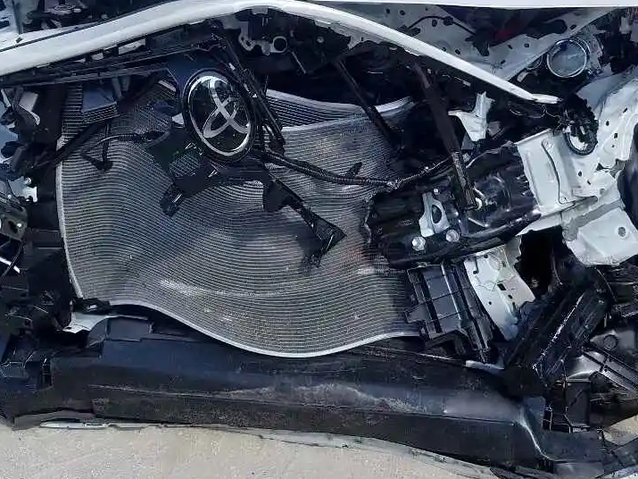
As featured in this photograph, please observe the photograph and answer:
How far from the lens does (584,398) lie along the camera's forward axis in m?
2.61

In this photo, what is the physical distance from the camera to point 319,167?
2.49m

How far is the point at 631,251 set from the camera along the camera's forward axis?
97.0 inches

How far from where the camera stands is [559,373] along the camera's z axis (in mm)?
2491

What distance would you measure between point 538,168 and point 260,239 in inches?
26.2

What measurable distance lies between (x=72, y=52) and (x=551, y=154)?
1.04 meters

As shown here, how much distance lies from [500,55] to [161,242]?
909 millimetres

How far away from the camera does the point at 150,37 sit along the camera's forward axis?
7.56 ft

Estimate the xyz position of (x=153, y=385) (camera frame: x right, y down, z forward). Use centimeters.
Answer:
(-38, 34, 260)

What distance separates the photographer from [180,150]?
94.3 inches

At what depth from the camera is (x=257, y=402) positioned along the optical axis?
256 cm

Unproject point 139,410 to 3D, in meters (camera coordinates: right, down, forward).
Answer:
(-0.42, 0.40, 2.65)

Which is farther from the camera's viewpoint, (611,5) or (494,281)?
(494,281)

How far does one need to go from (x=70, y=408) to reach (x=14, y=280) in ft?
1.11

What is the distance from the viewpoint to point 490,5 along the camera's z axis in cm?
213

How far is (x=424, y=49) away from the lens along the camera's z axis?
216 centimetres

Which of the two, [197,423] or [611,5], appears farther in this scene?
[197,423]

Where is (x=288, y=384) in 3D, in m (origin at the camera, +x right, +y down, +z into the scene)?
(-0.07, 0.33, 2.57)

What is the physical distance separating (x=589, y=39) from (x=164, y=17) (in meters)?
0.96

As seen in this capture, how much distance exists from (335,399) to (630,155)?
0.88m
